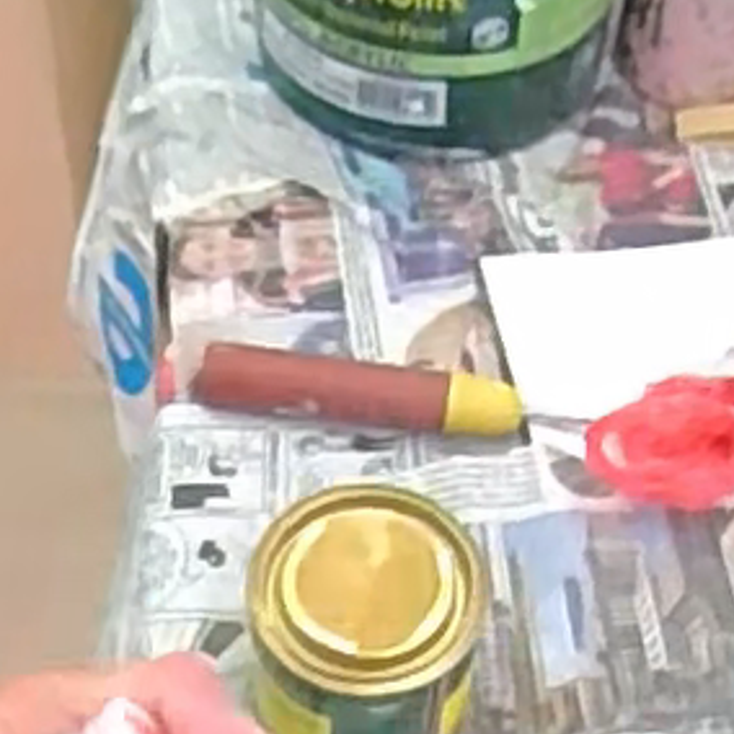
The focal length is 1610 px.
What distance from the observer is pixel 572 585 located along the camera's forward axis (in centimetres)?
57.2

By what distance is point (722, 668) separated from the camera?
0.557m

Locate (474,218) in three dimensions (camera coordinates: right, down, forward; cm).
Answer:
(4.6, -6.4, 69.0)

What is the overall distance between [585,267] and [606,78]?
0.408ft

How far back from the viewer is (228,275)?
26.58 inches

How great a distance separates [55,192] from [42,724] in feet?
4.426

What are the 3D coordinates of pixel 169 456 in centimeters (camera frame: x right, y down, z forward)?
(-7.4, 3.3, 61.4)

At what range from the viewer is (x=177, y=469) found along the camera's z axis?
61.3 centimetres

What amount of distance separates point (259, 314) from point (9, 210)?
1.084m

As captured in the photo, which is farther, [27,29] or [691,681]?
[27,29]

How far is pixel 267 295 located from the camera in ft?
2.197

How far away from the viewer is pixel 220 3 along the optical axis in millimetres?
787

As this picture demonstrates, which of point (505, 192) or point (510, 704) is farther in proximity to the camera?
point (505, 192)

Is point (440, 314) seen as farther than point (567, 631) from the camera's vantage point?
Yes

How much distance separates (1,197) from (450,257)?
3.590ft

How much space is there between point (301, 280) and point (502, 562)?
159 mm

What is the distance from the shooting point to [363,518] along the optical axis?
0.508 m

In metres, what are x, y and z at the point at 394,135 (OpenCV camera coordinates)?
(0.012, -0.102, 0.708)

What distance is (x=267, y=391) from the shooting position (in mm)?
619

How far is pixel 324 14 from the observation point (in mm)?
673

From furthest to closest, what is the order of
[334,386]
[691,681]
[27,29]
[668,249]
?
[27,29] → [668,249] → [334,386] → [691,681]

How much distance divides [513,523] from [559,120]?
0.231 metres

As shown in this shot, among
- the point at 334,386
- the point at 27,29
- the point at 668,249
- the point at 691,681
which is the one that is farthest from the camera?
the point at 27,29
